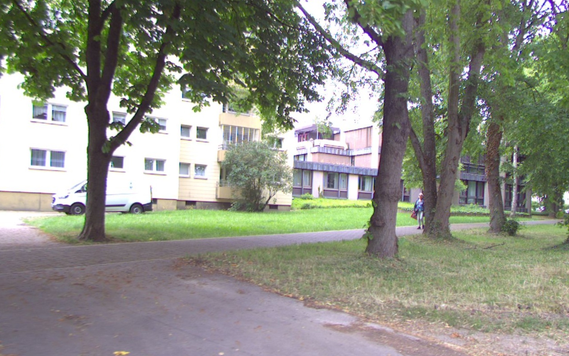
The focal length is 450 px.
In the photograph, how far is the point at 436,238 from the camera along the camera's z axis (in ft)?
48.4

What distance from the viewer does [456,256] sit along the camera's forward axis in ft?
37.4

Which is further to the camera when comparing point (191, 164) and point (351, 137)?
point (351, 137)

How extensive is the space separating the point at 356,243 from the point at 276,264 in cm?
493

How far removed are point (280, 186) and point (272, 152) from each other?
7.74 feet

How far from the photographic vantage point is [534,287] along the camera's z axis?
6.97 metres

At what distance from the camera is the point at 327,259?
9443mm

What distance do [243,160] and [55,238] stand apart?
1800cm

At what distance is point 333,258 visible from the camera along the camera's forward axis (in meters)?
9.31

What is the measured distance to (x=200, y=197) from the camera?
31.9m

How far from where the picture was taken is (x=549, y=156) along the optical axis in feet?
64.8

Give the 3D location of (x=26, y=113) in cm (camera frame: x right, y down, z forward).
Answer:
(-1464, -350, 2566)

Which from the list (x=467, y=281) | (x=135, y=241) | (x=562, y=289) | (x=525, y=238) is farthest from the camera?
(x=525, y=238)

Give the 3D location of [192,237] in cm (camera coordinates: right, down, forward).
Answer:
(-283, 176, 1362)

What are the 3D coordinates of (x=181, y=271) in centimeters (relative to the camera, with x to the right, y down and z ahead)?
(-185, 161, 788)

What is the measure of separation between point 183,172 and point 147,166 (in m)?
3.14

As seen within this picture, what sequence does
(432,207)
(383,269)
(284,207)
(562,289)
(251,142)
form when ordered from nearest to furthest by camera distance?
(562,289), (383,269), (432,207), (251,142), (284,207)

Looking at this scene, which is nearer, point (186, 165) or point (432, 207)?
point (432, 207)

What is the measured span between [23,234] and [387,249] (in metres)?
10.3

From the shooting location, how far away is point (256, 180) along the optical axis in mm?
30559

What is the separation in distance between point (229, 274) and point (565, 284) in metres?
5.66

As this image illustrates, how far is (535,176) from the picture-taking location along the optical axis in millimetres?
20954
